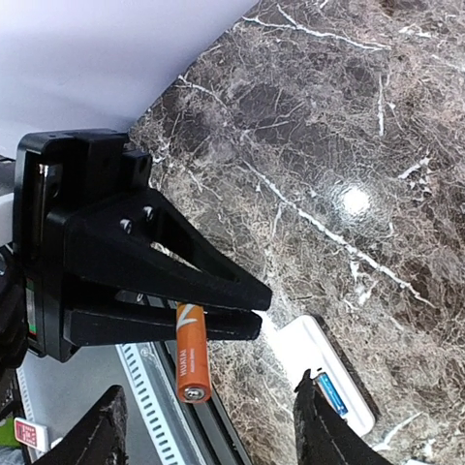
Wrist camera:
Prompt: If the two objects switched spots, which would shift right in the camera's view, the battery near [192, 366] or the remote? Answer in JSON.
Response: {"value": "the battery"}

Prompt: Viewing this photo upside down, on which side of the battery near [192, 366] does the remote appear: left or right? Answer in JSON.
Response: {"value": "left"}

